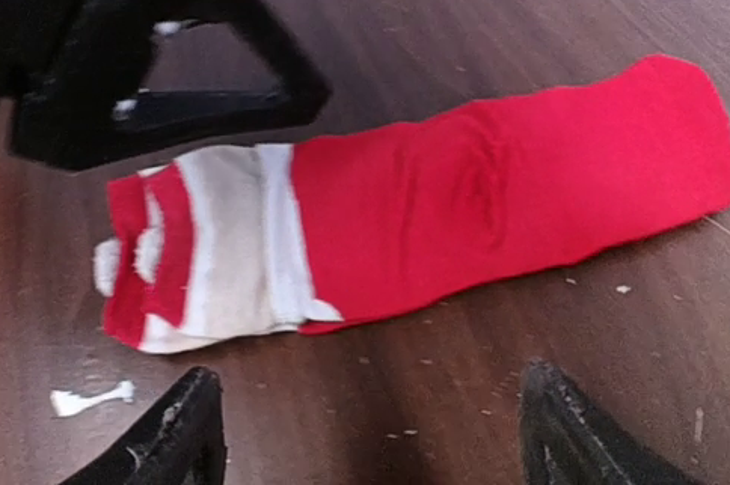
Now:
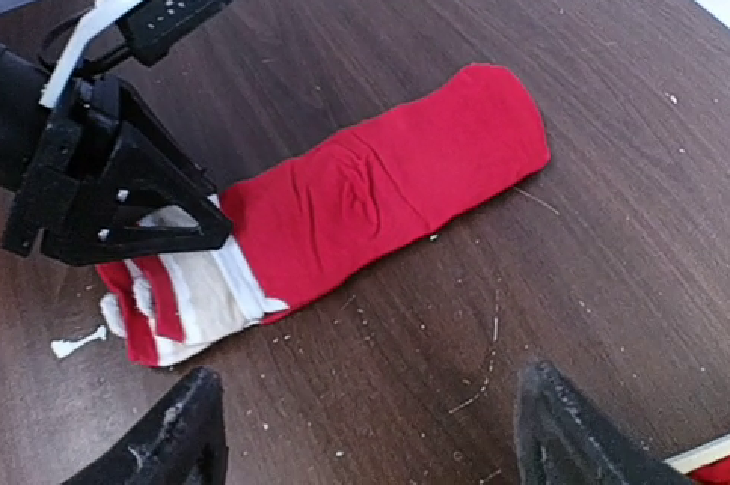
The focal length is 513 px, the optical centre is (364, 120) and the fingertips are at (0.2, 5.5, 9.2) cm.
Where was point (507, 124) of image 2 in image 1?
[692, 136]
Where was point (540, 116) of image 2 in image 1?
out of view
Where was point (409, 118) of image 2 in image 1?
[570, 104]
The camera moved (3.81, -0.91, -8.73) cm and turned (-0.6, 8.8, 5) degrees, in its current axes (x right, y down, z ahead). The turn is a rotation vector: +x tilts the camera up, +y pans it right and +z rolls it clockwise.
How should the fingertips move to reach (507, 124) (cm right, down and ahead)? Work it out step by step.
Same point in image 1: (692, 136)
Lens distortion: too large to triangulate
Depth ≈ 30.2 cm
Right of the camera ≈ 8.6 cm
Down from the camera ≈ 0.2 cm
Offset = (right, down, depth) − fingertips = (8.6, 0.2, 30.2) − (0.2, 5.5, 9.2) = (8.4, -5.3, 21.0) cm
Would the fingertips close on that exact spot? no
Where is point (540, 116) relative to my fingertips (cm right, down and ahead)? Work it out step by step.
Same point in image 1: out of view, so can't triangulate
Depth ≈ 31.0 cm
Right of the camera ≈ 11.1 cm
Down from the camera ≈ -0.2 cm
Offset = (right, down, depth) − fingertips = (11.1, -0.2, 31.0) − (0.2, 5.5, 9.2) = (10.9, -5.7, 21.8) cm
Would the fingertips close on that exact spot? no
